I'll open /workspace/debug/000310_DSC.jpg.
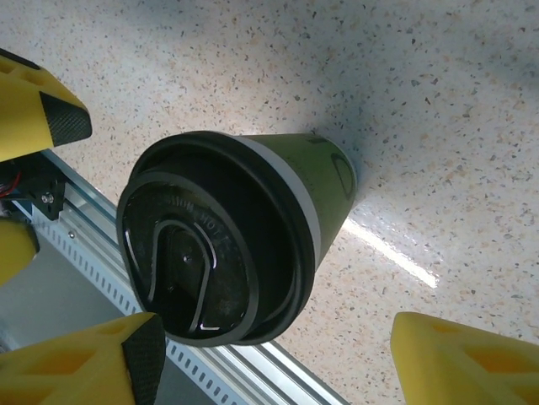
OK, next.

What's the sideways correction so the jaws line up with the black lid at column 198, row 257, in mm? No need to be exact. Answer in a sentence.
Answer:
For the fingers to line up with the black lid at column 198, row 257, the hand should shift 29 millimetres to the left.
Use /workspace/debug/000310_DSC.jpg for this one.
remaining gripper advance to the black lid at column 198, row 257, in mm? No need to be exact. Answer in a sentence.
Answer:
Moving straight along its axis, the tool tip reaches the level of the black lid at column 198, row 257 after 34 millimetres.
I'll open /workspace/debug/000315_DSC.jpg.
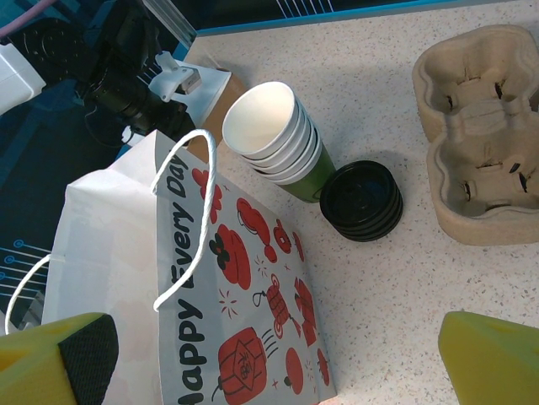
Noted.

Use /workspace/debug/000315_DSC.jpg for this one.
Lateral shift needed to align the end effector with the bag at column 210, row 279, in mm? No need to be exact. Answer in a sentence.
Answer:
Relative to the jaws, the side-to-side position of the bag at column 210, row 279 is 44 millimetres to the left.
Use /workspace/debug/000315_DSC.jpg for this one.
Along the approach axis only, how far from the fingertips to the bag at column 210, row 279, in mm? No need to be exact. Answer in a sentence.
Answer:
In the gripper's forward direction, the gap from the tips to the bag at column 210, row 279 measures 118 millimetres.
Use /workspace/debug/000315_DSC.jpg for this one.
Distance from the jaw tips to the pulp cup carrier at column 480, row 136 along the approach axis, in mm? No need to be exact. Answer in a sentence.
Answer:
In the gripper's forward direction, the gap from the tips to the pulp cup carrier at column 480, row 136 measures 230 millimetres.
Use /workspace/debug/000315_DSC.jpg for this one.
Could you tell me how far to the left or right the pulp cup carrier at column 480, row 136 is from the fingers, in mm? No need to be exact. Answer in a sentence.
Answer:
The sideways correction needed to align the end effector with the pulp cup carrier at column 480, row 136 is 190 millimetres to the right.
